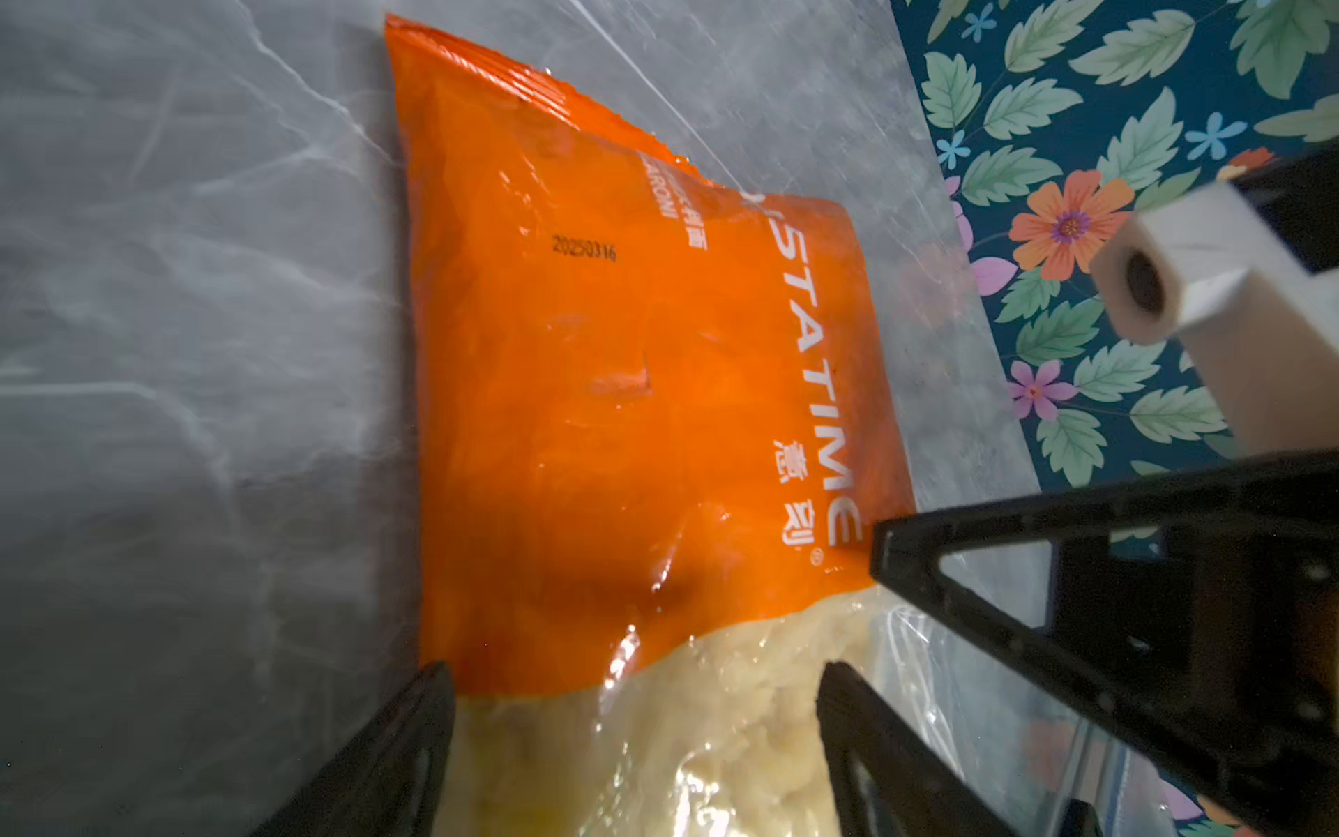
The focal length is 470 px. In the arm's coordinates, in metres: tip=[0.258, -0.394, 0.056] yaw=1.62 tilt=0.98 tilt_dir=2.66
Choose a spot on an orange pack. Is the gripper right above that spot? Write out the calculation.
Orange pack: at (667, 466)
Going straight down, the gripper lands at: (608, 686)
Offset right in the image ≈ 0.010 m
Offset up in the image ≈ 0.047 m
Image right, in the arm's axes = (cos(yaw), sin(yaw)) = (cos(1.62), sin(1.62)) = (-0.049, 0.999)
Image up, in the arm's axes = (-sin(yaw), cos(yaw)) = (-0.999, -0.049)
Move = offset right × image right + offset up × image up = 0.010 × (-0.049, 0.999) + 0.047 × (-0.999, -0.049) = (-0.047, 0.008) m
Target = tip + move = (0.258, -0.394) + (-0.047, 0.008) = (0.211, -0.386) m
Length of the move = √((-0.047)² + 0.008²) = 0.048 m
Lined up (within 0.02 m)? 0.048 ≥ 0.02, so no
